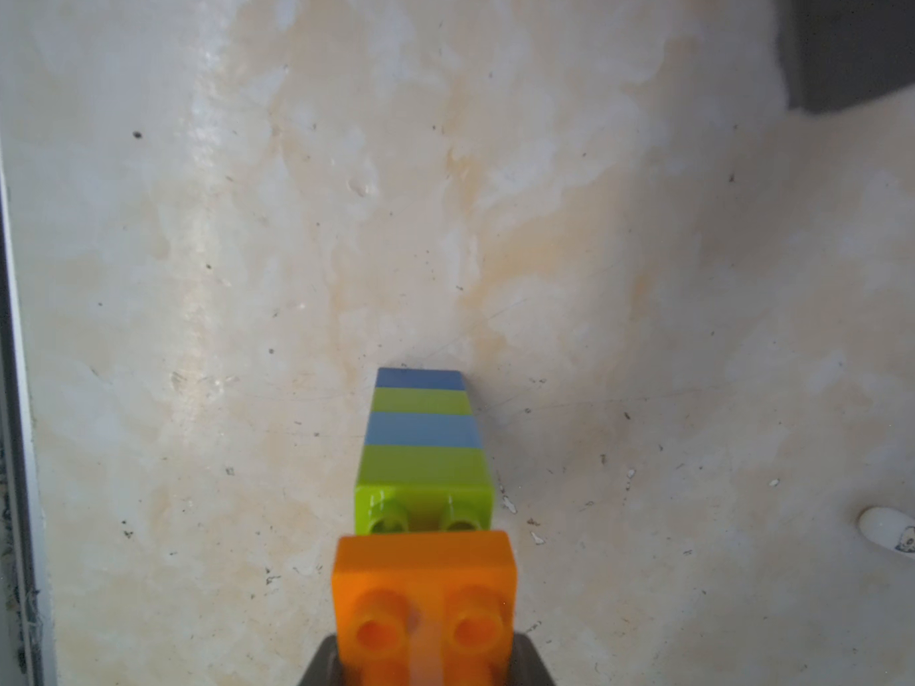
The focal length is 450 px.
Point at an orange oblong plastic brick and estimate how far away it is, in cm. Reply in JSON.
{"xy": [422, 588], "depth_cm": 7.0}
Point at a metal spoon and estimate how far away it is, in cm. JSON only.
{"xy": [887, 527], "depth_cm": 19.4}
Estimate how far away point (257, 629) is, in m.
0.214
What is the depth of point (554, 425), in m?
0.182
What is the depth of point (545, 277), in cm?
16.1
